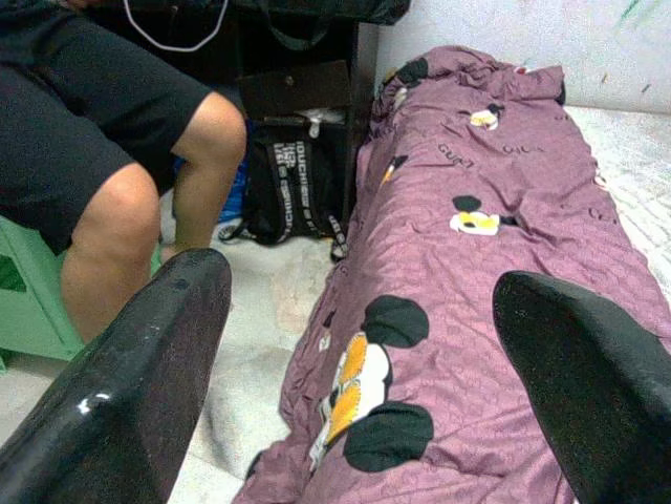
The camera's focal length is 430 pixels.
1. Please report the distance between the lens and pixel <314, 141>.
122.1cm
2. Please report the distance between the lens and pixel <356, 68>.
107.3cm
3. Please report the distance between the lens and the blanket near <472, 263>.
66.9cm
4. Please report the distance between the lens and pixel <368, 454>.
43.8cm
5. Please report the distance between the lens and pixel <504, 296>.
9.8cm
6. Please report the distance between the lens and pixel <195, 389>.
8.1cm
